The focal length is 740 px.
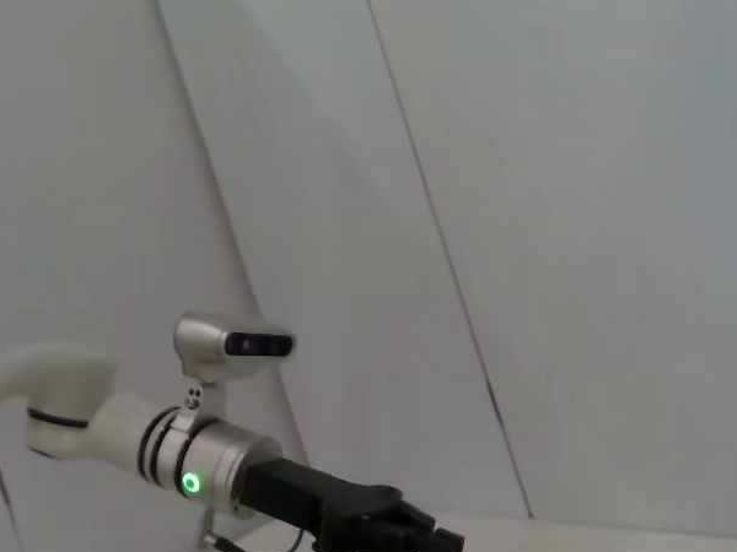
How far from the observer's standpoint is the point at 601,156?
0.652m

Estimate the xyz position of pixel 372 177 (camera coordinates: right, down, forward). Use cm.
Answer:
(0.5, -11.7, 87.9)

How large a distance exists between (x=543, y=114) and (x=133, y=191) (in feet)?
2.060

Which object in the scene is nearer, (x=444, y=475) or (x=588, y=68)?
(x=588, y=68)

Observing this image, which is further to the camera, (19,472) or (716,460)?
(19,472)

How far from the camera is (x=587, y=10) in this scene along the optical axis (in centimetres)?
63.0

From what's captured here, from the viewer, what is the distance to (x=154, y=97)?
1.112 metres

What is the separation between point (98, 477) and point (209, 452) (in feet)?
1.645

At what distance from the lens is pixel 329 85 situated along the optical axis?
0.899m

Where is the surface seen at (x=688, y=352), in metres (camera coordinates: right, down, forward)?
(0.272, 0.065, 0.634)

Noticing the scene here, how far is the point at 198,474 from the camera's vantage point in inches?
21.42

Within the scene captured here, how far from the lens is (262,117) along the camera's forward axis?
101.8 cm

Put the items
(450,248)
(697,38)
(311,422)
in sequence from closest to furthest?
(697,38) → (450,248) → (311,422)

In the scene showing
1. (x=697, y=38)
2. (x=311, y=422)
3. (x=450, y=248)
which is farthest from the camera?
(x=311, y=422)

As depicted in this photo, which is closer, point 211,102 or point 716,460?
point 716,460

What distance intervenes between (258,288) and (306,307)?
11.8cm

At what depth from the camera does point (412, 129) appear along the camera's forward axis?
2.668 ft

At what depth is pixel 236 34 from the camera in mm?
1018

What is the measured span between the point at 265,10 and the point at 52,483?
65.3 cm

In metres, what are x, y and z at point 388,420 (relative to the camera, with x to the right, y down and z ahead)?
(0.026, 0.187, 0.961)

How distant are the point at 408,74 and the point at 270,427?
58.5 centimetres

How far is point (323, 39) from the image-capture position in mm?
890

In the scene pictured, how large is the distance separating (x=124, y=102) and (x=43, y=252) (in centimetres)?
25.2
